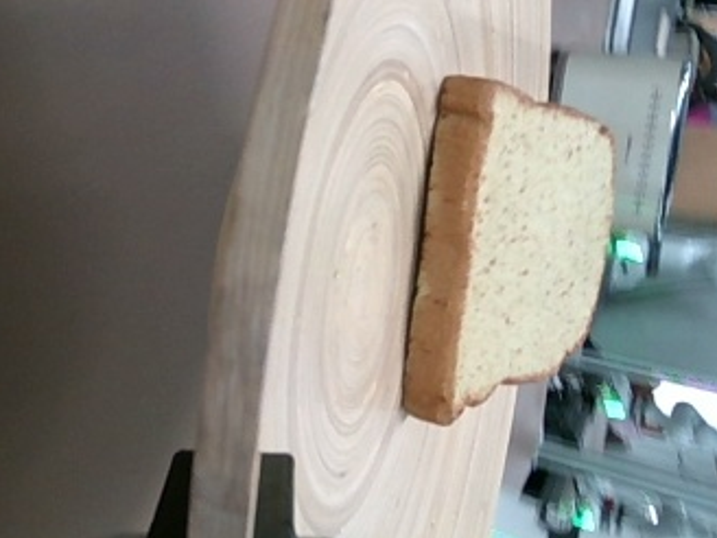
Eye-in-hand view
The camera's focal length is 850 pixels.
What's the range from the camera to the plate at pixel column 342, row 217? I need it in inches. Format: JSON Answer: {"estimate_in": 8.2}
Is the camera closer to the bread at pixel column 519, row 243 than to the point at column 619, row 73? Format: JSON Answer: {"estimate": true}
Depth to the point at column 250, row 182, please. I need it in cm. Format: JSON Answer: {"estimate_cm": 11.0}
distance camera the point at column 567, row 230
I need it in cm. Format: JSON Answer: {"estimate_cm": 32.6}
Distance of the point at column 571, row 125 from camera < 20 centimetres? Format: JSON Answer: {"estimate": false}
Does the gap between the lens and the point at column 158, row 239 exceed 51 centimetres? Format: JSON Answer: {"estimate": false}
